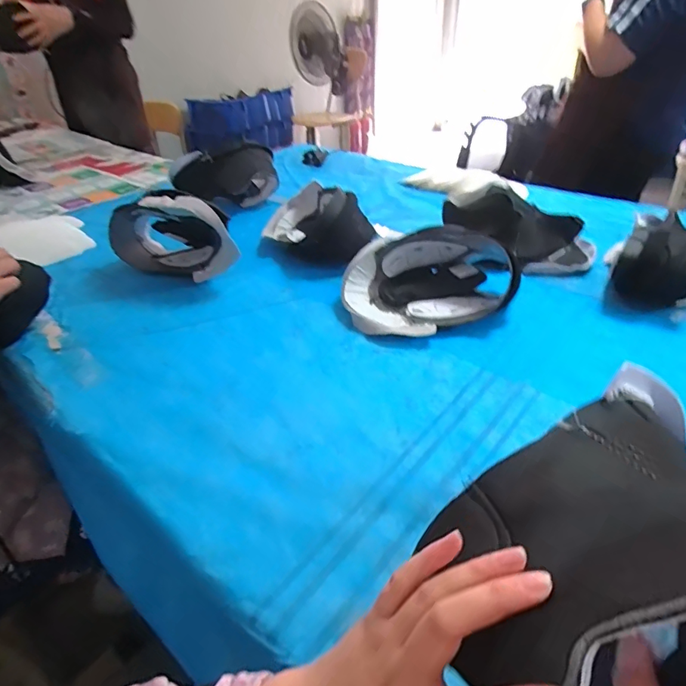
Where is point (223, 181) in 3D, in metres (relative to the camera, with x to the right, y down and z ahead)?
(-0.303, -0.409, 1.178)

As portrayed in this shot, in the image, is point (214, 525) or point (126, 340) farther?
point (126, 340)

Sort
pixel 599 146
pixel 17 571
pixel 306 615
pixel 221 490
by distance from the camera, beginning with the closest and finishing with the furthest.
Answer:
pixel 306 615 < pixel 221 490 < pixel 17 571 < pixel 599 146

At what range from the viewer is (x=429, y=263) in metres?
0.780

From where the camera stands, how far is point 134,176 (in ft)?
5.342

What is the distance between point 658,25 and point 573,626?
142.1 cm

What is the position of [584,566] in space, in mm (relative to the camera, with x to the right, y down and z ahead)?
(114, 105, 219)

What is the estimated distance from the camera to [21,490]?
0.728m

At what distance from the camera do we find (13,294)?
694mm

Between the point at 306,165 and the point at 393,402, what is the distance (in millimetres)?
1114

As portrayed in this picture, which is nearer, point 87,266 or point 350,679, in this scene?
point 350,679

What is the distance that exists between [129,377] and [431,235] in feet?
1.662

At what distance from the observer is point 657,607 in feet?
0.642

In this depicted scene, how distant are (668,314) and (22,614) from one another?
4.485ft

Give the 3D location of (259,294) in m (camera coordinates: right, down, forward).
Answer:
(-0.151, -0.088, 0.840)

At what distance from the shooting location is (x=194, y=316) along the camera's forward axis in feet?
2.614

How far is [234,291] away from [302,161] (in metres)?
0.802

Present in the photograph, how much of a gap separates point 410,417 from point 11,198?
5.162 feet

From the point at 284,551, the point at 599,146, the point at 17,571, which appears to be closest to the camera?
the point at 284,551

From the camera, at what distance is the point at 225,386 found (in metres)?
0.630

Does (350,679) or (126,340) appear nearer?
(350,679)

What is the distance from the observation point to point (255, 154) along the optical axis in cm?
117.2

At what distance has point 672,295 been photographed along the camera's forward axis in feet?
2.275
